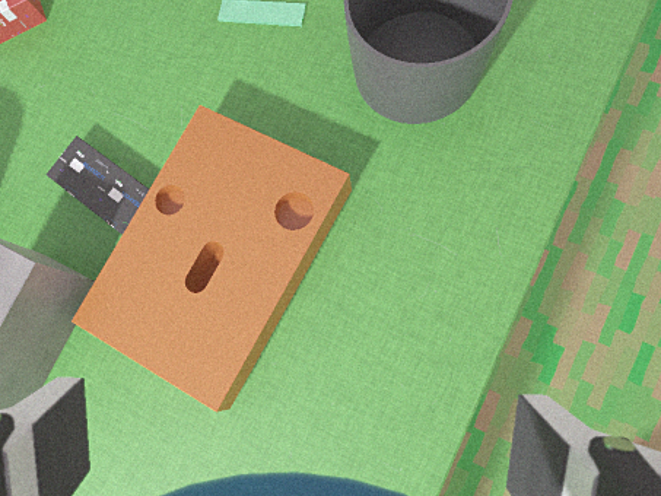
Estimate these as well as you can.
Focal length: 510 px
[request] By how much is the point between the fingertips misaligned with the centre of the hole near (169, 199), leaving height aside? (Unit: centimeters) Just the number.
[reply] 21.4
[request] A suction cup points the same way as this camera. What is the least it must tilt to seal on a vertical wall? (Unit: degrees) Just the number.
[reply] 75
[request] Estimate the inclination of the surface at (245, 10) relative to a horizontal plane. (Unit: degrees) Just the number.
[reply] 0
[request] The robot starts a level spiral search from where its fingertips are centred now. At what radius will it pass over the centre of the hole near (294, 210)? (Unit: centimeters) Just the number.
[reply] 14.7
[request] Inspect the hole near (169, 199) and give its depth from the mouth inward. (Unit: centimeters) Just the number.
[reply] 1.2
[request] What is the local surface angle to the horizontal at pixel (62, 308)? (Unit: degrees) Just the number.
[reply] 90
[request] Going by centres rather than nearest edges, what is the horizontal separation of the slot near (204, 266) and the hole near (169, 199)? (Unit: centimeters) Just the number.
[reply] 6.6
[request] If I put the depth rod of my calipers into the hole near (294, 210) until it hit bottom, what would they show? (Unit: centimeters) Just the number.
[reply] 1.4
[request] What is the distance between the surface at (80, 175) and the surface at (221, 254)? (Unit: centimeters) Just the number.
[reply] 15.1
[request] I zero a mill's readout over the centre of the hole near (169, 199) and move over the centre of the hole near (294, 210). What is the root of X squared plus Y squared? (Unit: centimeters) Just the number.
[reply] 10.5
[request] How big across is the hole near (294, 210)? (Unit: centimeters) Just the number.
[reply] 3.2
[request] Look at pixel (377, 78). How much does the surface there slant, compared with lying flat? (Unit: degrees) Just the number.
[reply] 88
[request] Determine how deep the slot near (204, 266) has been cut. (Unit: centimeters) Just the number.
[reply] 2.8
